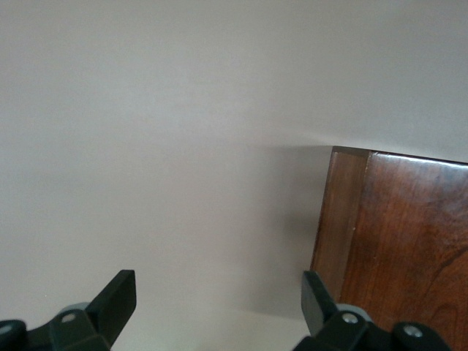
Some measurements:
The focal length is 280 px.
Advance the TCP 20in along its approach direction: would it remain short of the box at (395,242)?
[1] No
[2] Yes
1
right of the claw: the box at (395,242)?
[1] No
[2] Yes
2
